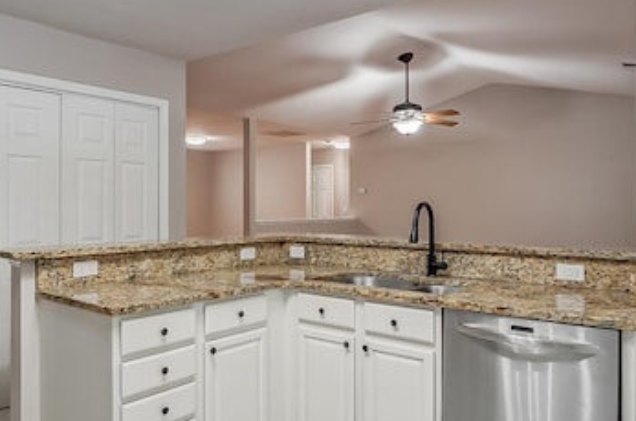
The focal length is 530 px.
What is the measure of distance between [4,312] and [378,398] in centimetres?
253

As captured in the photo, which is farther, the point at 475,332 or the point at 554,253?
the point at 554,253

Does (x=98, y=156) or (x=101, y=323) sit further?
(x=98, y=156)

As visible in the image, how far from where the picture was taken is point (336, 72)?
591 cm

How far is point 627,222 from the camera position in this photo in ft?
23.0

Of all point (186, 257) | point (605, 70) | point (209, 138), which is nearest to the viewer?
point (186, 257)

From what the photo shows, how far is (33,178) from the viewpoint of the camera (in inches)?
139

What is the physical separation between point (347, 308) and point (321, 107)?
5.17 metres

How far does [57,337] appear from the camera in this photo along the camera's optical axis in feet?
7.21

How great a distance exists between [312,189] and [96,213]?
7959 millimetres

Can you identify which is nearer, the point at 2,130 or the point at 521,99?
the point at 2,130

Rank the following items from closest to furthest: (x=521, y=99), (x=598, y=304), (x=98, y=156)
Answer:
(x=598, y=304)
(x=98, y=156)
(x=521, y=99)

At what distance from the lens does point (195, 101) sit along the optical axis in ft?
21.4

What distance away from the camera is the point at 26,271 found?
2.25 metres

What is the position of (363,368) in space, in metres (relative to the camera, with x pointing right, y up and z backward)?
(0.20, -0.71, -2.36)

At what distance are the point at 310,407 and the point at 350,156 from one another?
24.7ft

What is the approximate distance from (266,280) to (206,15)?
5.94ft

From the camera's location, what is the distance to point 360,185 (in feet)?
32.0

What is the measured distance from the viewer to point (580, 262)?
234 cm

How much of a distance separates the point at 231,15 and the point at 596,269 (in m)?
2.54

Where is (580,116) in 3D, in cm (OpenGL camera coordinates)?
(369, 133, -737)

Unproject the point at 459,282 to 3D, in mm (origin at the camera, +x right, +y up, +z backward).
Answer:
(692, -353, -2581)

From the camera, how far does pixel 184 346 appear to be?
2190 mm
